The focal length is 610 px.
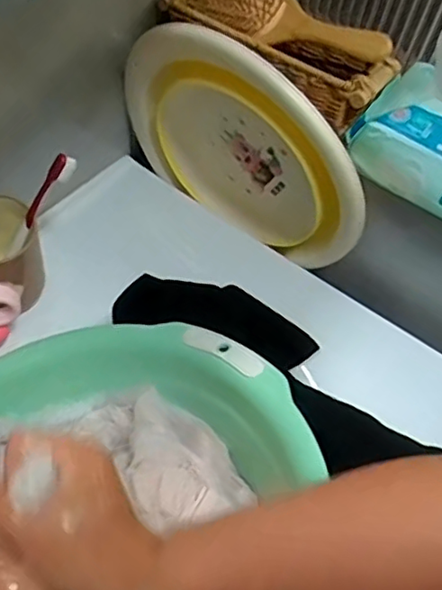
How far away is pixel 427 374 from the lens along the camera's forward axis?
2.091ft

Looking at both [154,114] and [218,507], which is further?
[154,114]

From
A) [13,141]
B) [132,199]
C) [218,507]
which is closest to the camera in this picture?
[218,507]

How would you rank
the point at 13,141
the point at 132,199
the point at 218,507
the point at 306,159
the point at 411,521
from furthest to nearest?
1. the point at 13,141
2. the point at 132,199
3. the point at 306,159
4. the point at 218,507
5. the point at 411,521

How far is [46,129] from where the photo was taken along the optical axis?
0.774 meters

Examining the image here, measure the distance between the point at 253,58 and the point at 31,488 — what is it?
1.227 ft

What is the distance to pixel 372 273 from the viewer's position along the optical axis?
66.1 cm

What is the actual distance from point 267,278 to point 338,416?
168 mm

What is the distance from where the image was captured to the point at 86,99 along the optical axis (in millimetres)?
735

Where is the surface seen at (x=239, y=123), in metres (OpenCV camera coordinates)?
(0.018, -0.172, 0.611)

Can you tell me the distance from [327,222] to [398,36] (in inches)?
8.35

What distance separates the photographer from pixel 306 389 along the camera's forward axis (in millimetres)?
594

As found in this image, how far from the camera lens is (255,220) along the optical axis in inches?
28.36

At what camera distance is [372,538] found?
309mm

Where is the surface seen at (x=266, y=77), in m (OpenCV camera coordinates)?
(0.037, -0.181, 0.503)

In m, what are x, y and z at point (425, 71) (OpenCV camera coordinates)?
(0.188, -0.207, 0.574)

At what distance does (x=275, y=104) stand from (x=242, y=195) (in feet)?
0.618

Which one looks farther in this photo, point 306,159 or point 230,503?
point 306,159

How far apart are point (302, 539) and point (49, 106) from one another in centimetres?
62.5

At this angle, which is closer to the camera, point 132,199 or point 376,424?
point 376,424

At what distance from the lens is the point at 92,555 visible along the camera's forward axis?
29.0 centimetres

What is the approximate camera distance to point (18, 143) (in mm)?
790

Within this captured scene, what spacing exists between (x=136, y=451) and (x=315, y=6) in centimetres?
49.2
